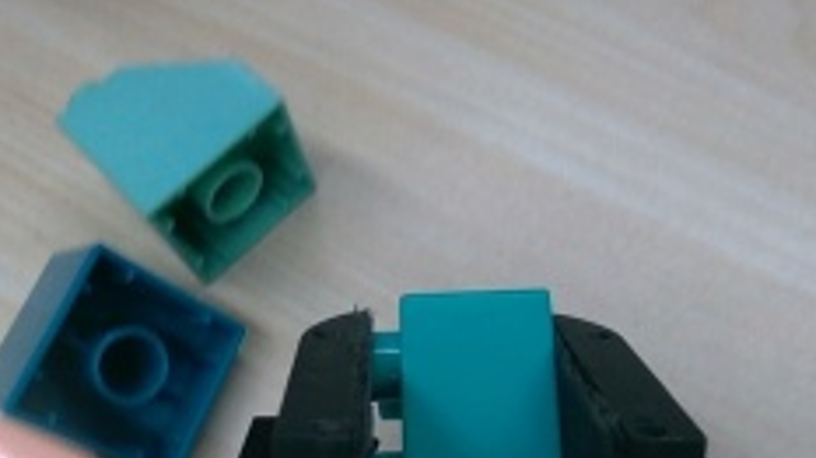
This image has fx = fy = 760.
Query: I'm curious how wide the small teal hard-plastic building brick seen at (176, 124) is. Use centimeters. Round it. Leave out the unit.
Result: 4
